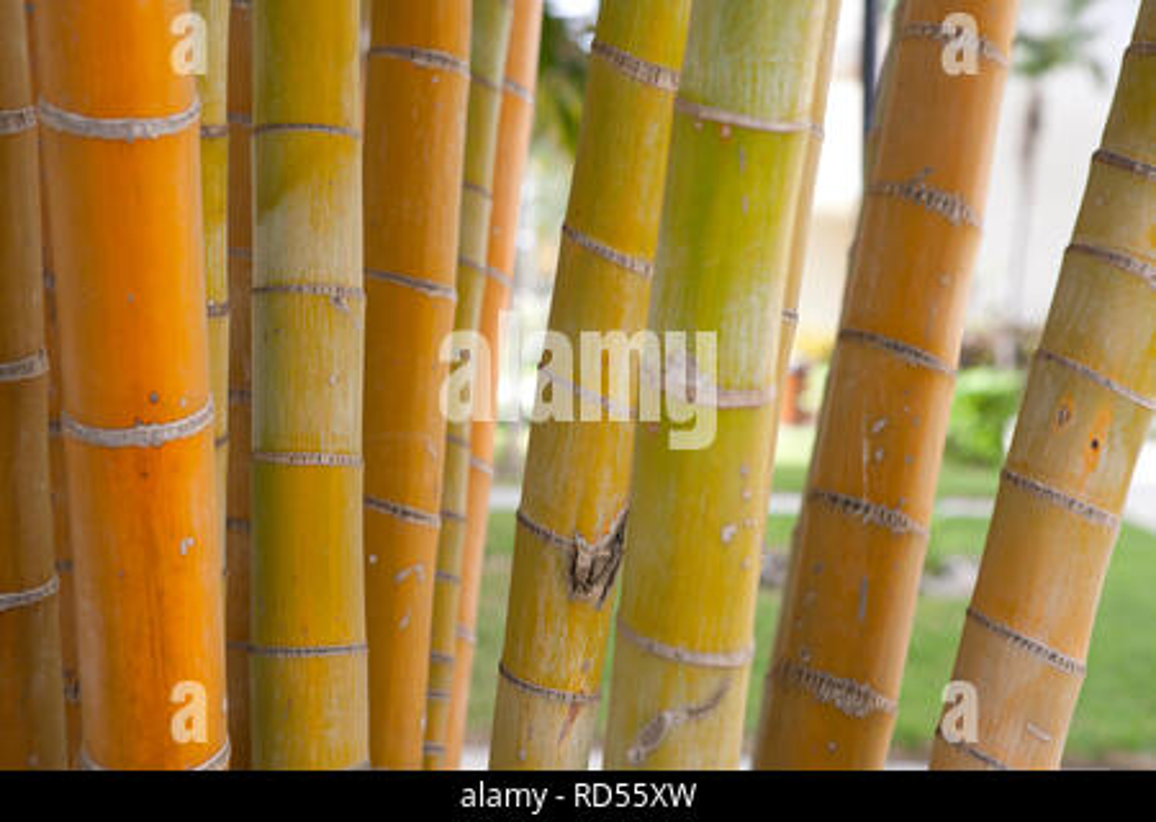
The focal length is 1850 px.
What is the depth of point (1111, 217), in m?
0.995
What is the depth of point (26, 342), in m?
1.002
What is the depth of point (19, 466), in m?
1.015
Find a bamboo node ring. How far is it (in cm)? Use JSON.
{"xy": [116, 124], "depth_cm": 82.4}
